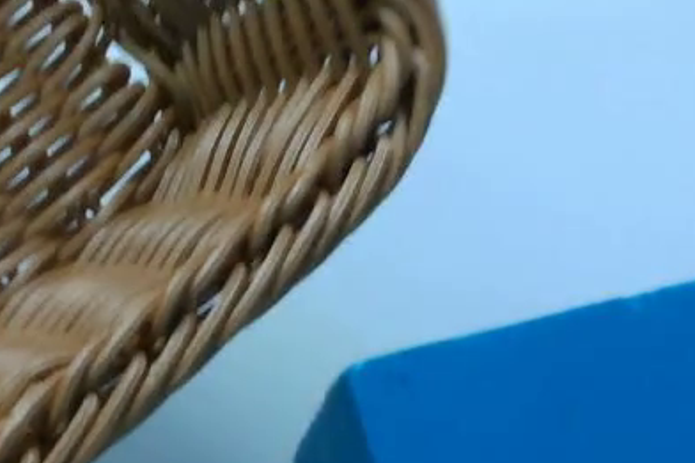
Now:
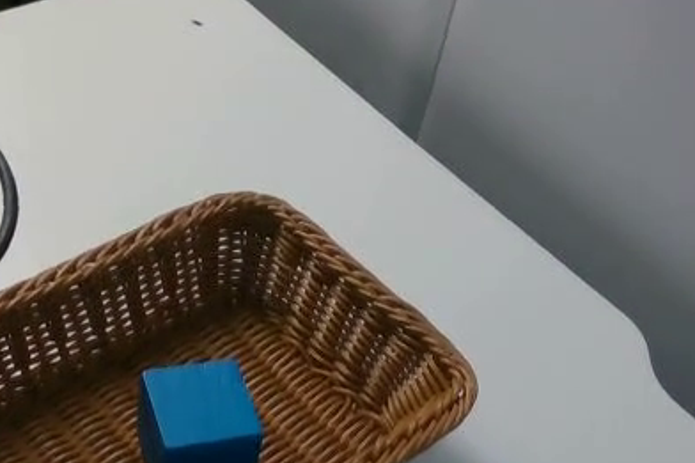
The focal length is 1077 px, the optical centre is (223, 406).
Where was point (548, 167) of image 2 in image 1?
out of view
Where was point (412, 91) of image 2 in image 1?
out of view
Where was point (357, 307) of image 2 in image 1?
out of view
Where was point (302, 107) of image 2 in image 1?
out of view
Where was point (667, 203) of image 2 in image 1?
out of view
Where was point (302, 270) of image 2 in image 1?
out of view
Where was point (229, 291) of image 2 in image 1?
out of view
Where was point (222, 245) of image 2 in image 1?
out of view
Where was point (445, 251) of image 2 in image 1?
out of view
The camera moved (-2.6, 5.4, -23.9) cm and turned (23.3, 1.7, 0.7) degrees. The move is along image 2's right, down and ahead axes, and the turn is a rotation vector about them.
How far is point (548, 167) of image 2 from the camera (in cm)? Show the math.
In image 1: out of view, so can't triangulate
Depth ~ 75.5 cm
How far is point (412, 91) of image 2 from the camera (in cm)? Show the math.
In image 1: out of view, so can't triangulate
Depth ~ 83.9 cm
